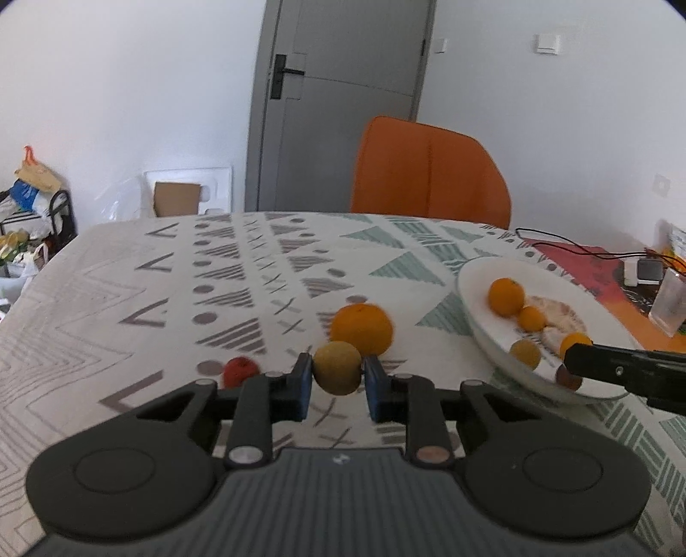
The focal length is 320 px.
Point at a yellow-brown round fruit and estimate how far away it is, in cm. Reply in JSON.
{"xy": [336, 373], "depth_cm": 13.1}
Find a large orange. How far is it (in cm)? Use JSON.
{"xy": [362, 329], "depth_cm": 20.6}
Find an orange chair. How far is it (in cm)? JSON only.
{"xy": [429, 172], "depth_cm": 75.7}
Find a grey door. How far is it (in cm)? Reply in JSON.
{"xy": [343, 86], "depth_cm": 137.3}
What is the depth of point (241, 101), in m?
1.276
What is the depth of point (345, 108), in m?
1.442
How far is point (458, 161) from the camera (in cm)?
75.8
